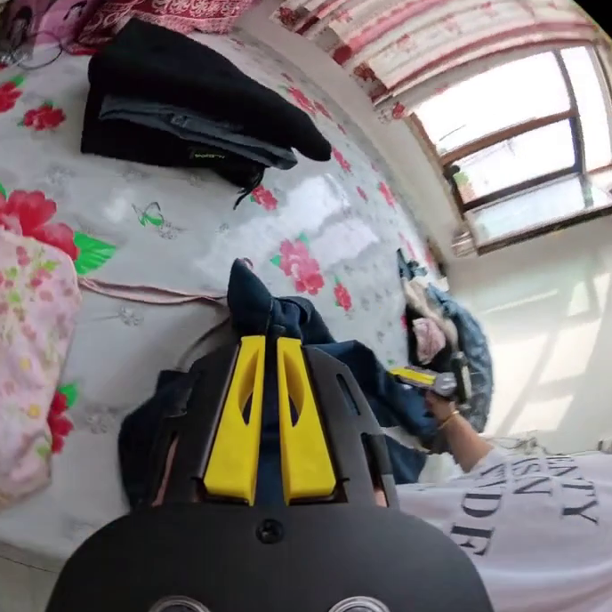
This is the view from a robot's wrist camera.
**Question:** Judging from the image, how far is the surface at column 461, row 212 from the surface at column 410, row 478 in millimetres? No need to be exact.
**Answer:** 2921 millimetres

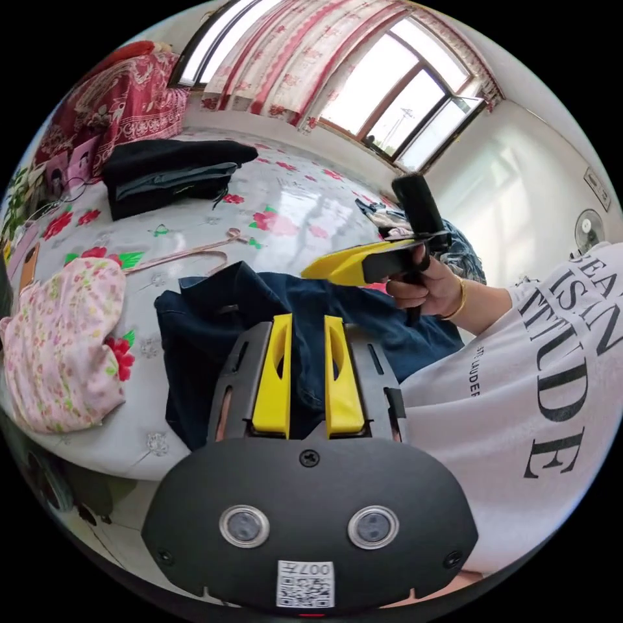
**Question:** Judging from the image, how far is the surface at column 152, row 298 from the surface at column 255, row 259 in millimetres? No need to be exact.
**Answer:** 304 millimetres

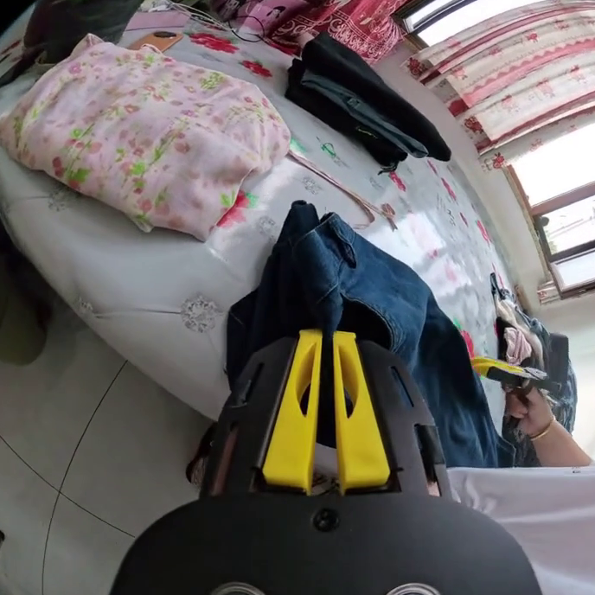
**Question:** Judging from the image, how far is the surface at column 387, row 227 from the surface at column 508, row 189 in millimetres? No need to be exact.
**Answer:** 2269 millimetres

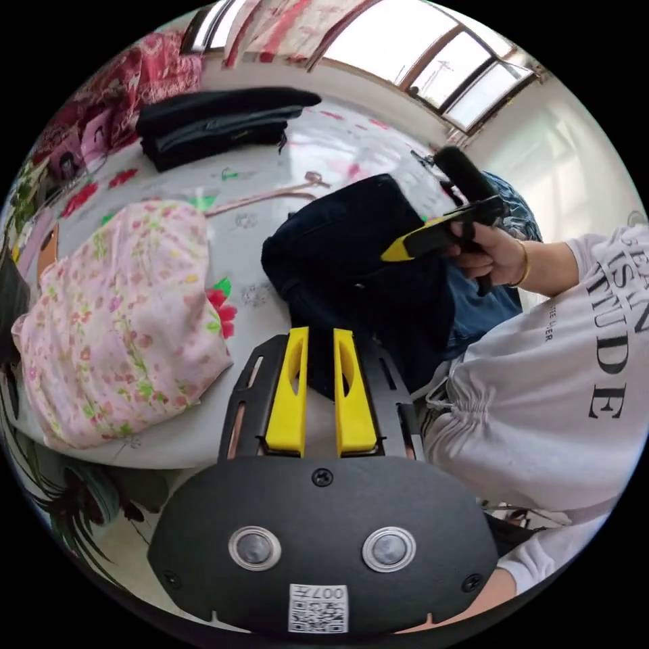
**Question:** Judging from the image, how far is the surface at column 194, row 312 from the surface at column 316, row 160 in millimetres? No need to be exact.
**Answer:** 645 millimetres

